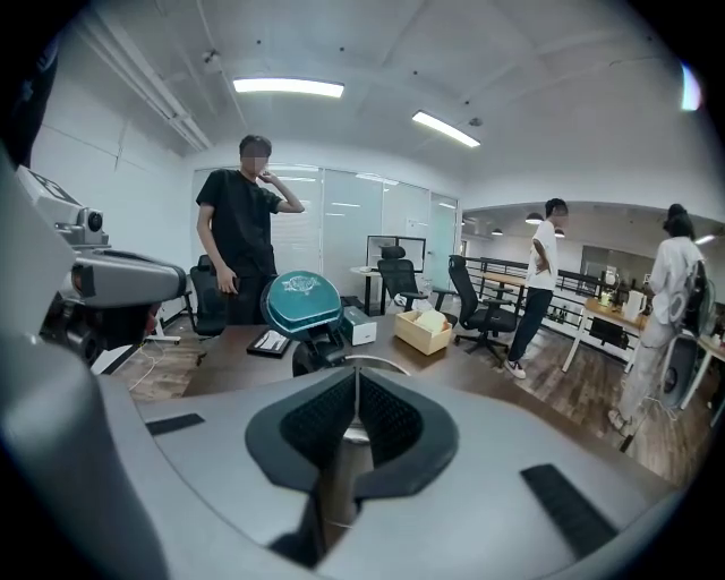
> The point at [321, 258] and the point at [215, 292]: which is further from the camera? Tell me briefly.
Farther: the point at [321, 258]
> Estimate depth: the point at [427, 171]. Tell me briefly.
I'd estimate 3.09 m.
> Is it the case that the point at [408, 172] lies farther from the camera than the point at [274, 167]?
yes
